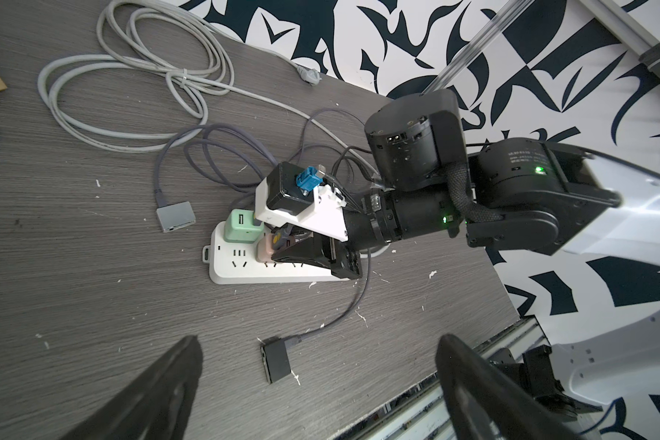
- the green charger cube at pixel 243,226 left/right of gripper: Left
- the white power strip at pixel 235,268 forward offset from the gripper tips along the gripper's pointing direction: 0.19 meters
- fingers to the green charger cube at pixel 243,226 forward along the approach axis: 0.19 meters
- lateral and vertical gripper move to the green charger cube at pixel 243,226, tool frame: 0.09 meters left, 0.06 meters down
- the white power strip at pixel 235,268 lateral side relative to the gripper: Left
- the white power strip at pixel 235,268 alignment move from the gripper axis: 0.10 meters left, 0.11 meters down
